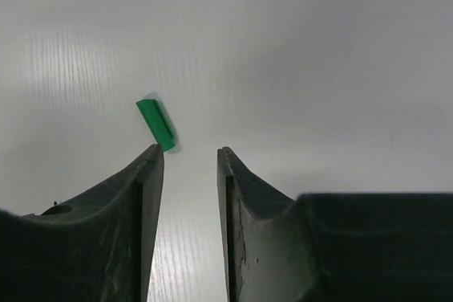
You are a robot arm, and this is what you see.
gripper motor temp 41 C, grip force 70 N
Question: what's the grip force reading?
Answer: 70 N

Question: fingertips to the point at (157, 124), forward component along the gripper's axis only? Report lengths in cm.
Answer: 5.7 centimeters.

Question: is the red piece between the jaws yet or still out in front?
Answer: Still out in front, and it's green, not red.

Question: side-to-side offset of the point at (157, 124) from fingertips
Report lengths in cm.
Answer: It comes to 3.0 centimeters left.

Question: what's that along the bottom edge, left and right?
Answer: Those are the gripper's two dark jaws.

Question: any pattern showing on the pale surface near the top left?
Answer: Faint, thin vertical lines

